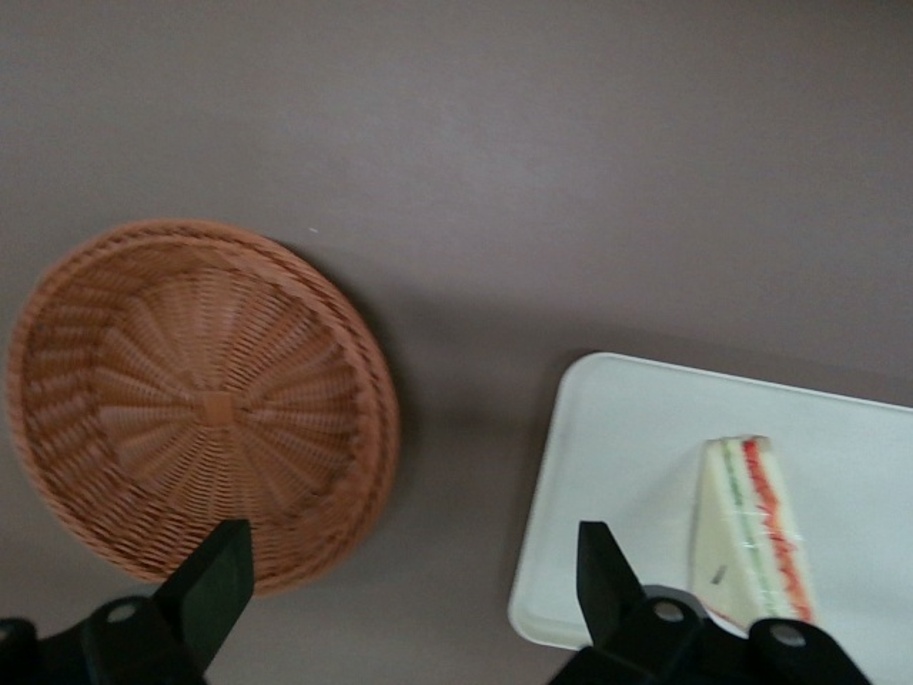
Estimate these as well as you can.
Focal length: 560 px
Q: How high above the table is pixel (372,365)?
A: about 0.058 meters
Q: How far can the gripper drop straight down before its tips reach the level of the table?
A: about 0.278 meters
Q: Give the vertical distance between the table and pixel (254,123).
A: about 0.000 meters
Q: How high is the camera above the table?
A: about 0.425 meters
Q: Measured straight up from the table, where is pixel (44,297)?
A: about 0.058 meters
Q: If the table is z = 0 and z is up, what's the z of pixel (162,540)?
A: about 0.034 meters
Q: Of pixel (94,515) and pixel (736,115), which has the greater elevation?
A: pixel (94,515)
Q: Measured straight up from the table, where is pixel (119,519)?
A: about 0.036 meters
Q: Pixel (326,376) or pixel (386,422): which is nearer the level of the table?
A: pixel (326,376)
